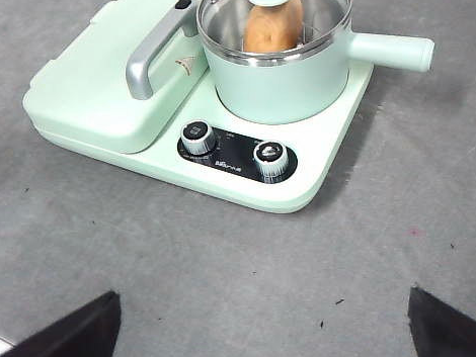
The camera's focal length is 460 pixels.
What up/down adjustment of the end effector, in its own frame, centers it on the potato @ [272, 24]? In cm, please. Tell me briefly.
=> It's 6.6 centimetres up.
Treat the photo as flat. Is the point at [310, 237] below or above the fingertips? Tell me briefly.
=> In the photo, the point at [310, 237] is above the fingertips.
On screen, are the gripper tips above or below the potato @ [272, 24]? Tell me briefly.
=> The gripper tips appear below the potato @ [272, 24] in the shot.
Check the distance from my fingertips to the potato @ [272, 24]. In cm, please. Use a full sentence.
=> The straight-line distance between the gripper tips and the potato @ [272, 24] is 38.7 centimetres.
